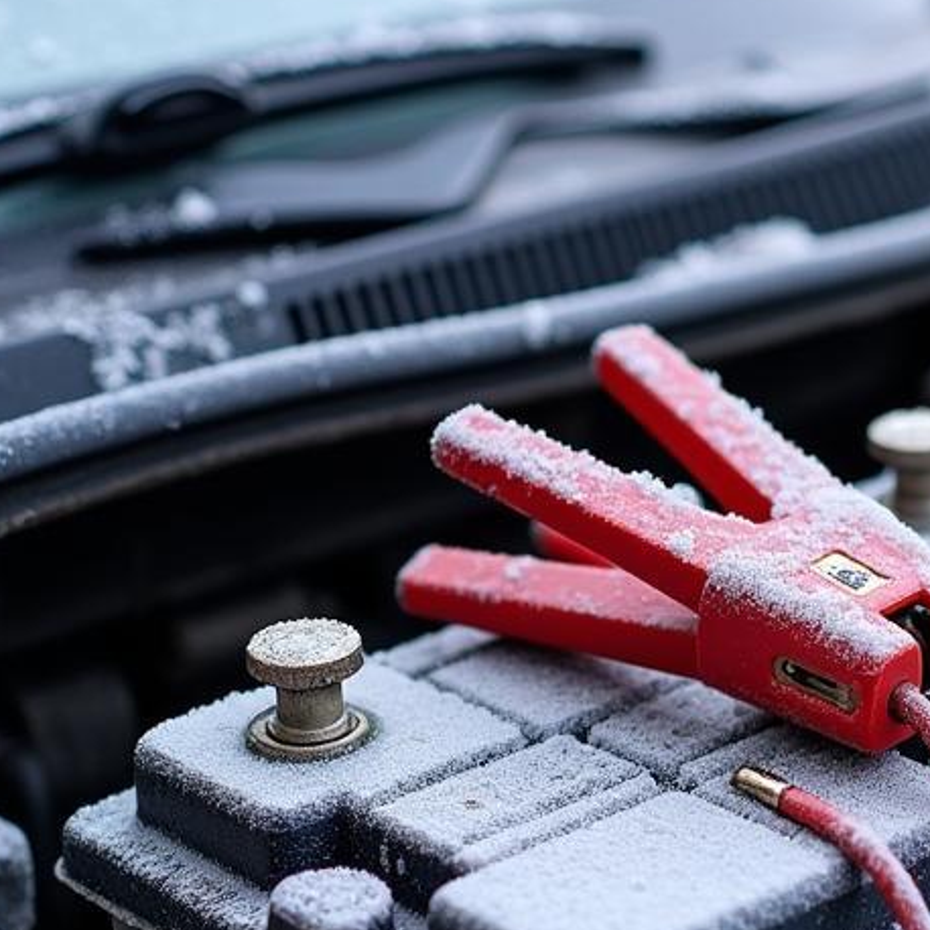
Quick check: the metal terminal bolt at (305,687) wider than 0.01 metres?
Yes
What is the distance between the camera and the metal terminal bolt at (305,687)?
Roughly 0.786 metres
